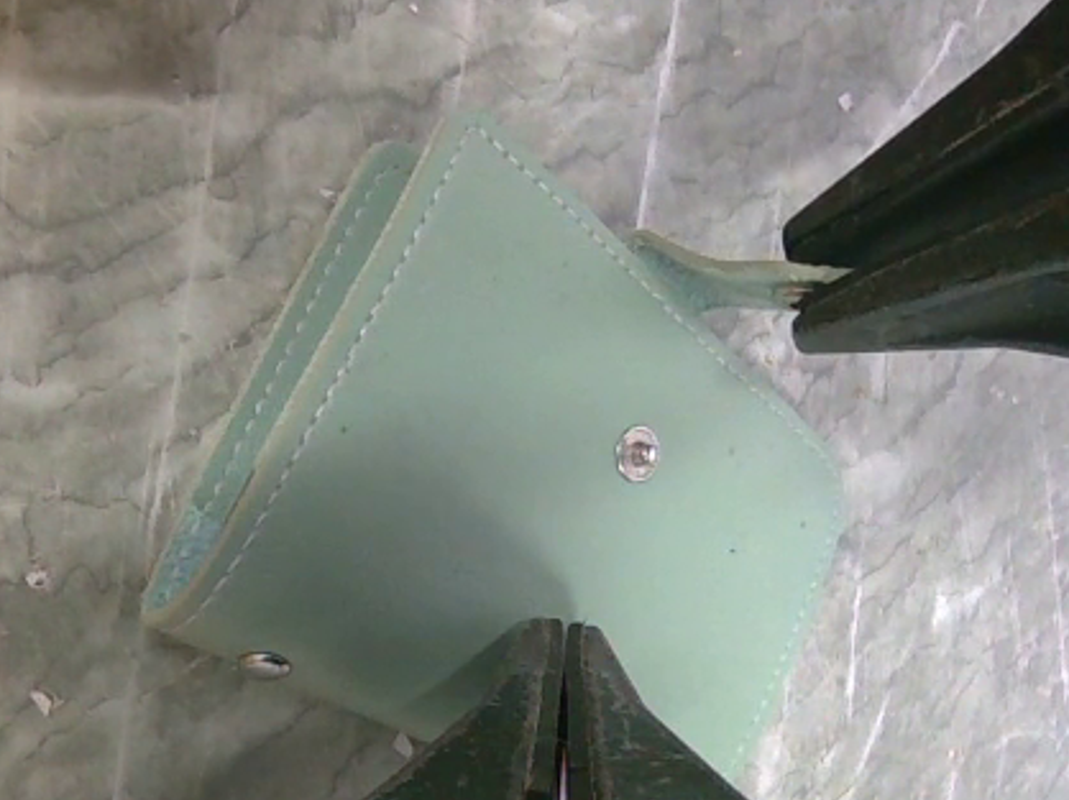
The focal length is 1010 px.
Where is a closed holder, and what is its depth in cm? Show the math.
Pixel: (505, 469)
Opposite edges: (422, 738), (641, 245)
Apparent size = sqrt((641 - 422)^2 + (738 - 245)^2) = 539 px
Actual size ≈ 8.2 cm
Distance from the camera = focal length * actual size / apparent size = 1010 * 8.2 / 539 = 15.4 cm
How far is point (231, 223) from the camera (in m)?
0.131
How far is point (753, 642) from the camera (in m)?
0.176
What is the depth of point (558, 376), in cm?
14.5
